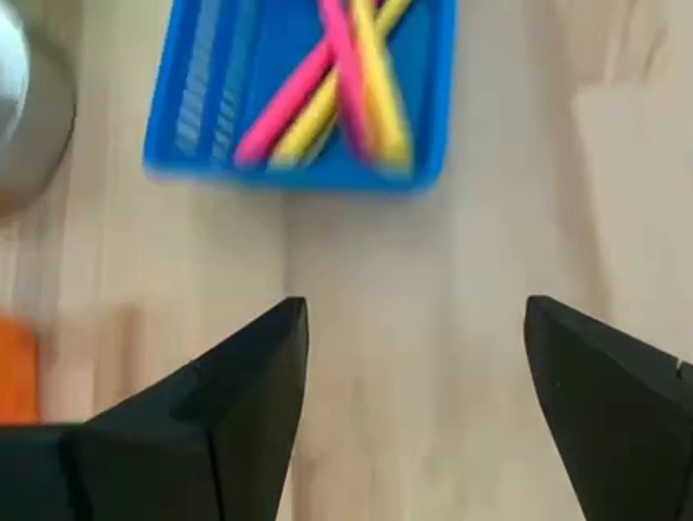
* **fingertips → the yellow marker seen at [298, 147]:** 0.149 m.
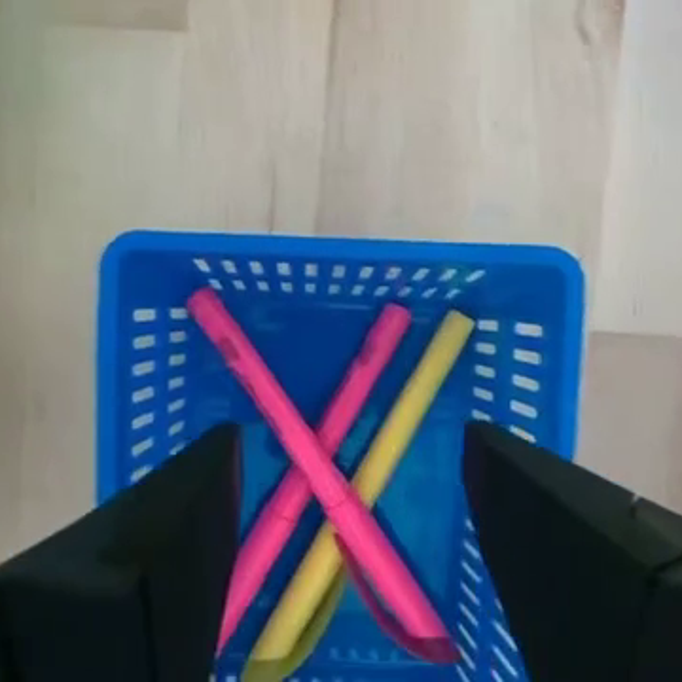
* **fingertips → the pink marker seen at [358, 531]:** 0.083 m.
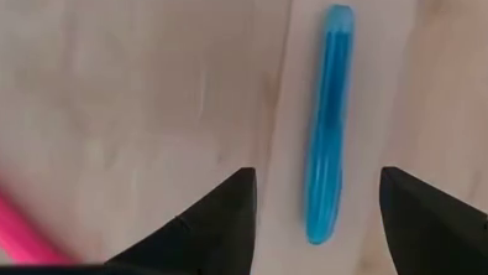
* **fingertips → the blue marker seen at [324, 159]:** 0.038 m.
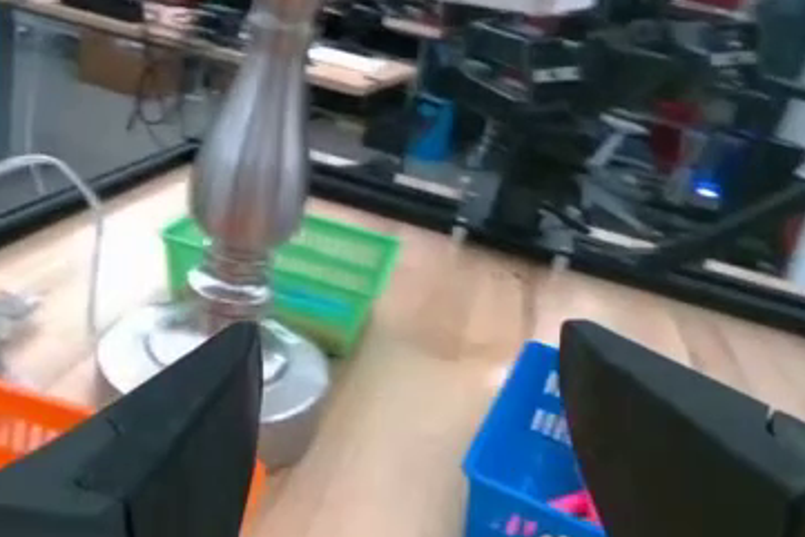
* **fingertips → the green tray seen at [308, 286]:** 0.372 m.
